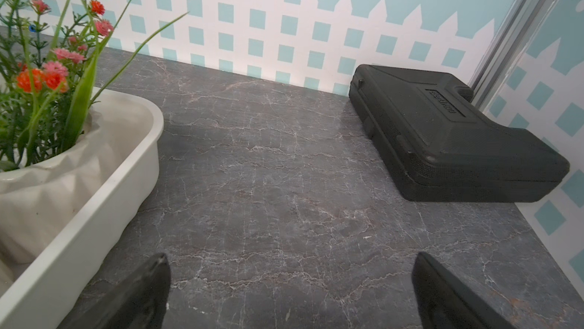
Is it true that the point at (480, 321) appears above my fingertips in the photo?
no

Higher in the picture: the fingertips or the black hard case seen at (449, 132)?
the black hard case seen at (449, 132)

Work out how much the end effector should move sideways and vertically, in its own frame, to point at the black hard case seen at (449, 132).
17.9 centimeters to the right, 4.0 centimeters down

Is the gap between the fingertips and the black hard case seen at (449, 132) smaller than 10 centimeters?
no

